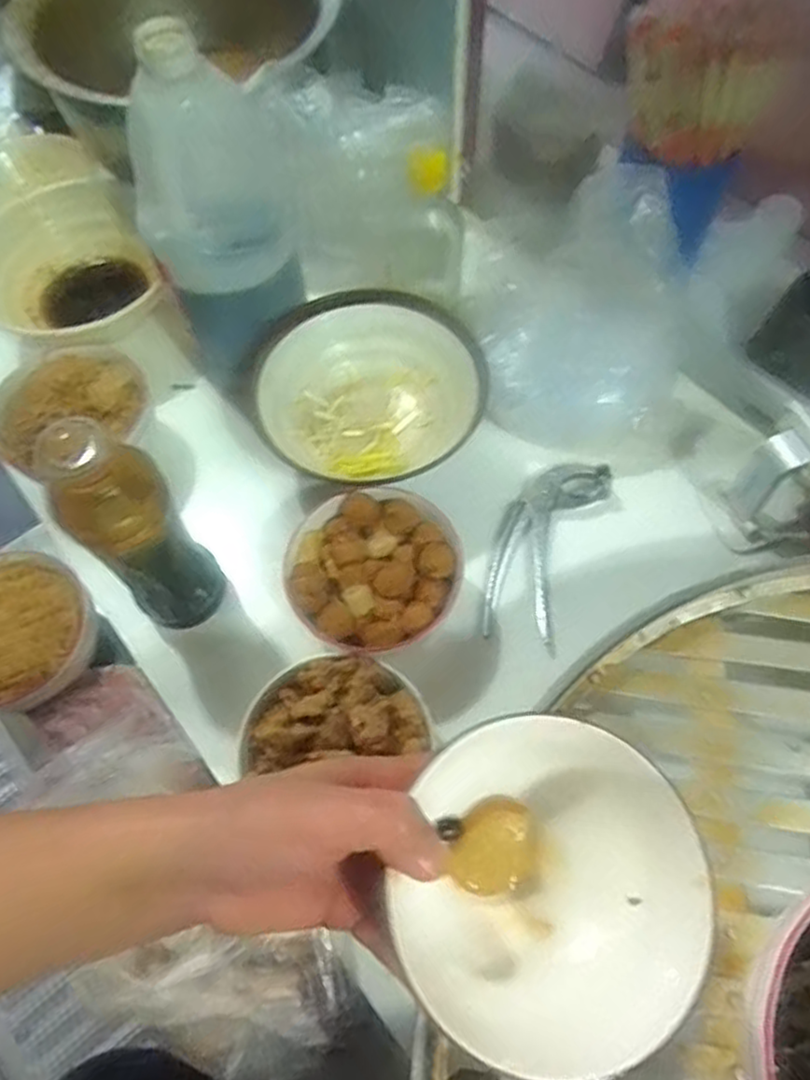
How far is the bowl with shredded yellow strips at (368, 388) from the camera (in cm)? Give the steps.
Edge pixels: (249, 388), (489, 388)
Physical size ≈ 20.8 cm
Size in pixels = 489 - 249 = 240 px
Focal length ≈ 710 px
Distance = focal length × physical size / size in pixels = 710 × 20.8 / 240 = 61.5 cm
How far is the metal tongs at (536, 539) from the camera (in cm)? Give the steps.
Edge pixels: (607, 465), (544, 644)
Physical size ≈ 15.8 cm
Size in pixels = √((607 - 544)² + (644 - 465)²) = 190 px
Distance = focal length × physical size / size in pixels = 710 × 15.8 / 190 = 59.0 cm
